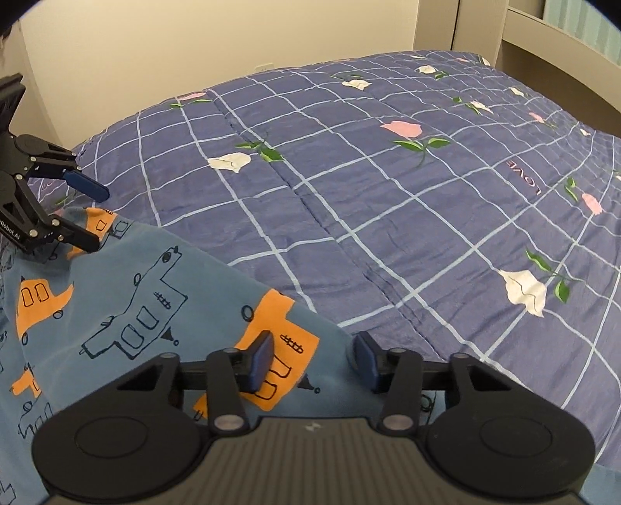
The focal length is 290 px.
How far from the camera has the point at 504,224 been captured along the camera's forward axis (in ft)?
0.736

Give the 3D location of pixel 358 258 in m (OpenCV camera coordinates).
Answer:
(0.032, -0.007, 0.203)

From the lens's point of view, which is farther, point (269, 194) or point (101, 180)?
point (101, 180)

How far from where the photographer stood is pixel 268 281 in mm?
188

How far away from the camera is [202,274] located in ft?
0.618

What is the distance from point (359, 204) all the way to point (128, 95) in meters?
1.216

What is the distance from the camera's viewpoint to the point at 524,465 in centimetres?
3.3

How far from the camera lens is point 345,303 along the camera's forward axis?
0.182 m

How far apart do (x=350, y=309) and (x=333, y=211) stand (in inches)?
3.38

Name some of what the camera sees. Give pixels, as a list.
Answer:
- headboard (562, 46)

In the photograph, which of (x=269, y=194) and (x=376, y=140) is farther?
(x=376, y=140)

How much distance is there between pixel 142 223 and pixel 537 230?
0.373m

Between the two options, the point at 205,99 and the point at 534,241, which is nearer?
the point at 534,241

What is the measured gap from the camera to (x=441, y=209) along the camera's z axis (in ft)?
0.760

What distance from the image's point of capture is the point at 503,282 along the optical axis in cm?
18.7

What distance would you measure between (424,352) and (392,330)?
0.024 meters

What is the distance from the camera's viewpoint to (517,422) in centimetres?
4.5

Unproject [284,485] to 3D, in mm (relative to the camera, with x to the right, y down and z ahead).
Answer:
(-5, 35, 37)
